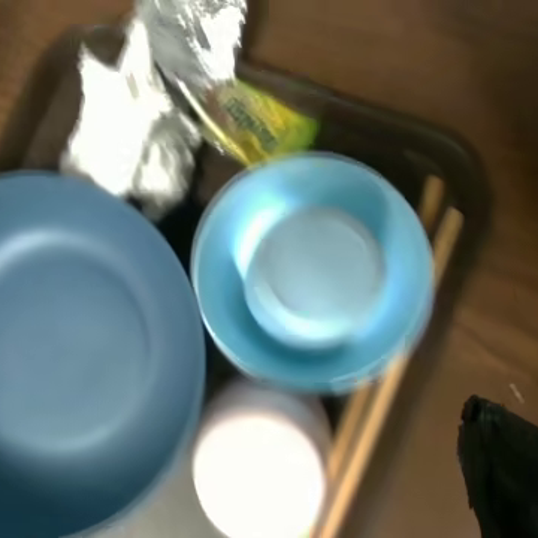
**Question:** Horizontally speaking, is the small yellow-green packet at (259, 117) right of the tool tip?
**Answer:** Yes.

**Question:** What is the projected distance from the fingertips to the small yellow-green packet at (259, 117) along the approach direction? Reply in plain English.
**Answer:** Looking down the gripper's axis, the fingertips are behind the small yellow-green packet at (259, 117) by 24.1 cm.

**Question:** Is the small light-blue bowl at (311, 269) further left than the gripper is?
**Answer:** No.

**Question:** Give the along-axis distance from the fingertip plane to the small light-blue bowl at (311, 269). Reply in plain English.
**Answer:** Looking down the gripper's axis, the fingertips are behind the small light-blue bowl at (311, 269) by 11.8 cm.

